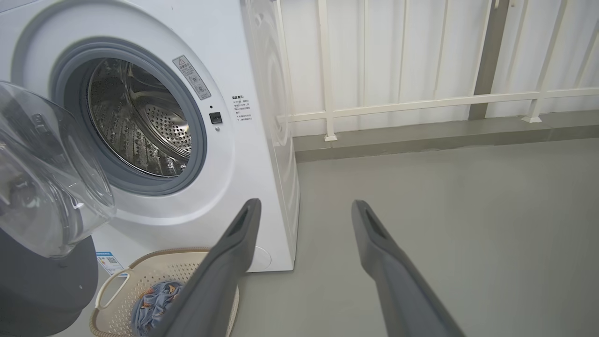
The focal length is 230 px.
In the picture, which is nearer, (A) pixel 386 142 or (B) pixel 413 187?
(B) pixel 413 187

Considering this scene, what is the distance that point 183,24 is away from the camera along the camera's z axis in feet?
1.168

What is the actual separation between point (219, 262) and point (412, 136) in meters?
1.294

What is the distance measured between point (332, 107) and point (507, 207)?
0.799 meters

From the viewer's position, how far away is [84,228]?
0.338 metres

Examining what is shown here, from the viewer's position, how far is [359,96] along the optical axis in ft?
3.929

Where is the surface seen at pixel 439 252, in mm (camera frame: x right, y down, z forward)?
(388, 234, 628)

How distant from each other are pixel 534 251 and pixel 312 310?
598 millimetres

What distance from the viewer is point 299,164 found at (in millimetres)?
1229

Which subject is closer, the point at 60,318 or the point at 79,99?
the point at 60,318

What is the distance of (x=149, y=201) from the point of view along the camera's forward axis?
1.799ft

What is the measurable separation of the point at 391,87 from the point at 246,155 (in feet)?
3.236

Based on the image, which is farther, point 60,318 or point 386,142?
point 386,142

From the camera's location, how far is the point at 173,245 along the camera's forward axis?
59.3cm

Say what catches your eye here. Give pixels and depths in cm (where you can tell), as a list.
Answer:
- clear glass bowl (51, 187)
- white railing (421, 101): 114.2 cm

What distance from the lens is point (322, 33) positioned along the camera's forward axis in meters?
1.016

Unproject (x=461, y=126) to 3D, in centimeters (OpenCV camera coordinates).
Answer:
(87.7, -21.5, 122.7)

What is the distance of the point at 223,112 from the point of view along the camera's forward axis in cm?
43.3
